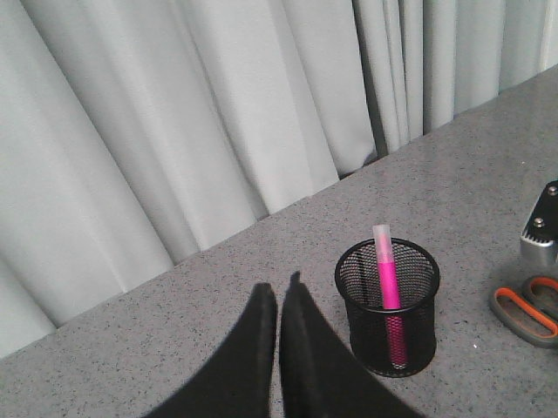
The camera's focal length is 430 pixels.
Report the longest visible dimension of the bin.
It comes to about 13.7cm.
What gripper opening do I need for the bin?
Around 8.0cm, I'd say.
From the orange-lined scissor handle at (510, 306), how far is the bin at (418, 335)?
That's roughly 12.3cm.
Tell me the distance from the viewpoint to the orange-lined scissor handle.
It's about 42.9cm away.
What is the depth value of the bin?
Maybe 37.2cm.
